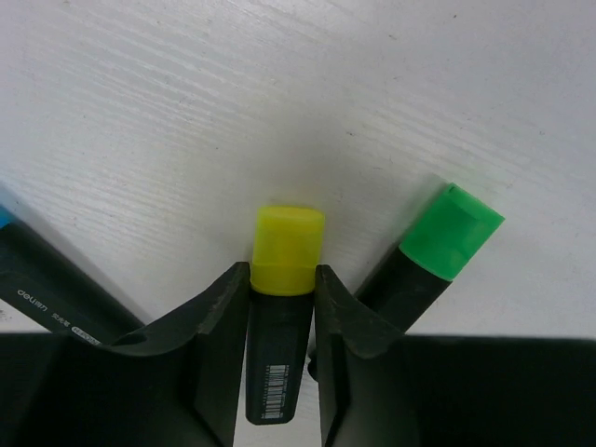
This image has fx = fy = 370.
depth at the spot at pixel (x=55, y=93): 12.4 centimeters
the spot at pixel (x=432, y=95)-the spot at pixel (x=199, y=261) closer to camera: the spot at pixel (x=432, y=95)
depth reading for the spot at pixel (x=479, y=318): 17.0 centimeters
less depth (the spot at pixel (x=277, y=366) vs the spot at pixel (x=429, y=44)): the spot at pixel (x=429, y=44)
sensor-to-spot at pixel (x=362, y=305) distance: 9.8 centimeters
